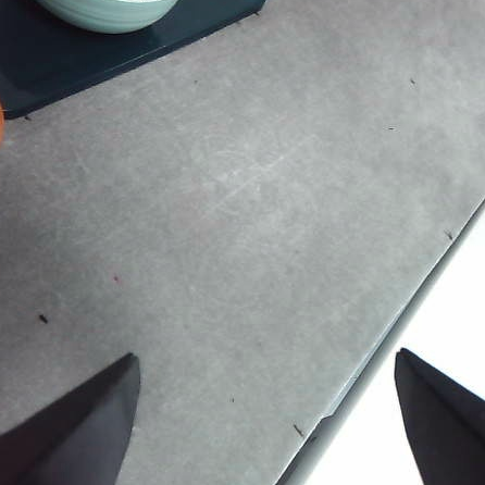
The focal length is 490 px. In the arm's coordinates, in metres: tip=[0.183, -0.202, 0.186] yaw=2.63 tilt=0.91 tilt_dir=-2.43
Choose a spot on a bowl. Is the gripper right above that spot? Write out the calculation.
Bowl: pixel (103, 12)
Going straight down, the gripper lands at: (147, 440)
Error right in the picture ≈ -0.061 m
Error up in the picture ≈ 0.226 m
Picture right, in the arm's axes = (cos(yaw), sin(yaw)) = (cos(2.63), sin(2.63)) = (-0.872, 0.490)
Picture up, in the arm's axes = (-sin(yaw), cos(yaw)) = (-0.490, -0.872)
Move = error right × picture right + error up × picture up = -0.061 × (-0.872, 0.490) + 0.226 × (-0.490, -0.872) = (-0.058, -0.227) m
Target = tip + move = (0.183, -0.202) + (-0.058, -0.227) = (0.125, -0.429) m
Length of the move = √((-0.058)² + (-0.227)²) = 0.234 m
Lined up (within 0.02 m)? 0.234 ≥ 0.02, so no
